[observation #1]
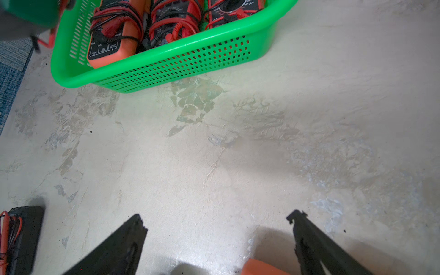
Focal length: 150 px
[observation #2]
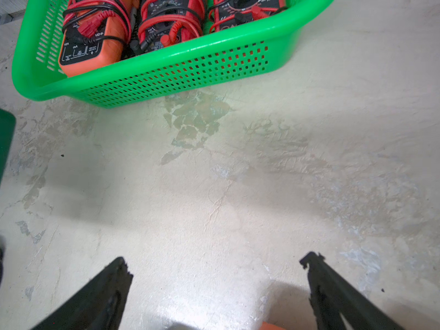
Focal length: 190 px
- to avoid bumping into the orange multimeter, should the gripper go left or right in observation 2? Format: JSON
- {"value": "right"}
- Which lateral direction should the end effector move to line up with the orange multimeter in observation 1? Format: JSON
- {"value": "left"}
